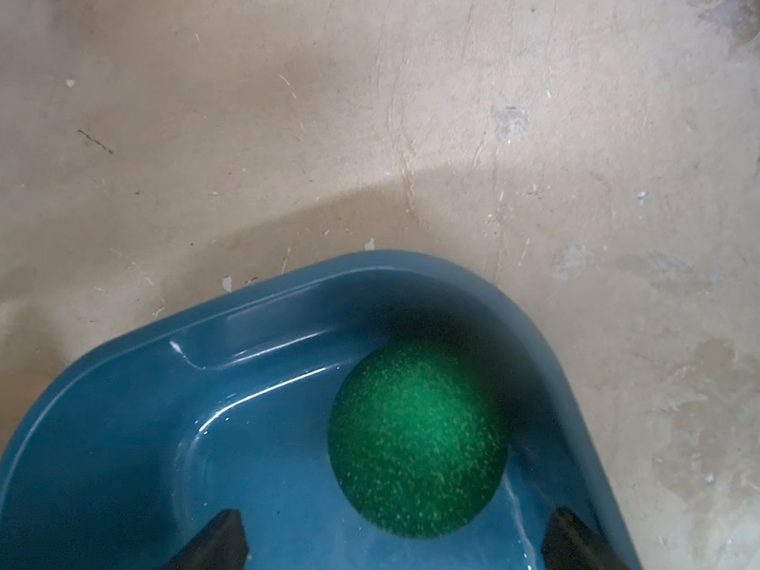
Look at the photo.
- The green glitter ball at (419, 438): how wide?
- ~5.2 cm
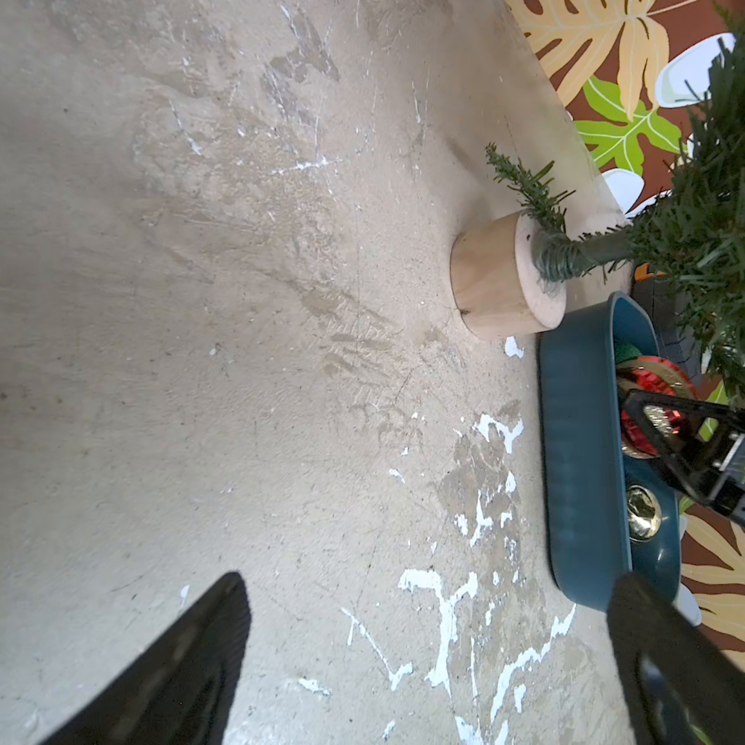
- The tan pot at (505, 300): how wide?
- ~5.4 cm
